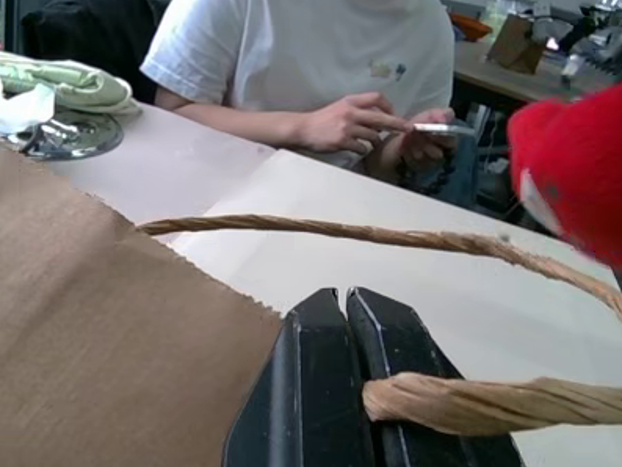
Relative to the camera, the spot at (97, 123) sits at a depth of 66.0 centimetres.
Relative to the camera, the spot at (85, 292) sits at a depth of 11.4 centimetres.
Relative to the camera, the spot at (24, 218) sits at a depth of 12.6 centimetres.
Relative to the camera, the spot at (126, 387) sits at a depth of 10.5 centimetres.
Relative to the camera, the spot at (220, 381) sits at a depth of 10.6 centimetres.
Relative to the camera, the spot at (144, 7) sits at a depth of 96.0 centimetres.
